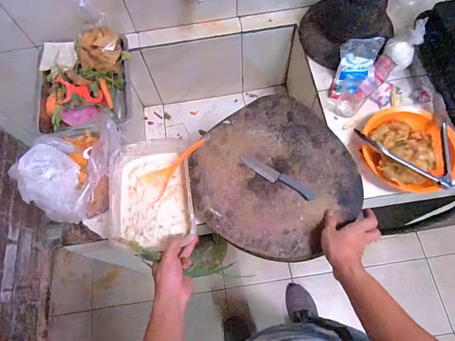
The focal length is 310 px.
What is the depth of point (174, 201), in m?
0.658
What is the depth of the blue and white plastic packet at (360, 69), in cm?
76.3
